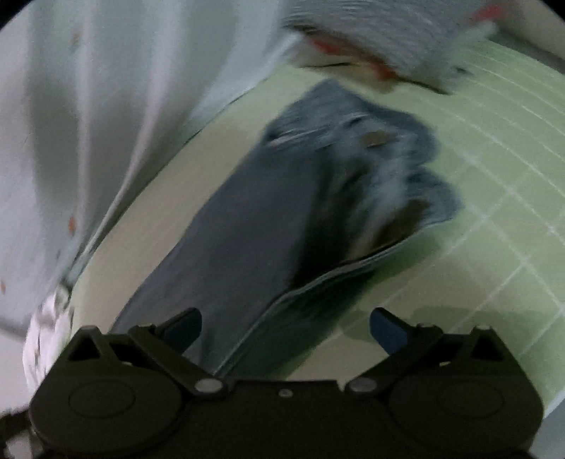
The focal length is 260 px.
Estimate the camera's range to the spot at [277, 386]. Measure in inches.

2.2

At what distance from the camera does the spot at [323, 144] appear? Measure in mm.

210

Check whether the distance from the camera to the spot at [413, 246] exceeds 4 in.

yes

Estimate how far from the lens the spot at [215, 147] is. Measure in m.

0.436

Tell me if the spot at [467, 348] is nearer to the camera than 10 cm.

yes

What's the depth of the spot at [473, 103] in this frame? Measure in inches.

7.8

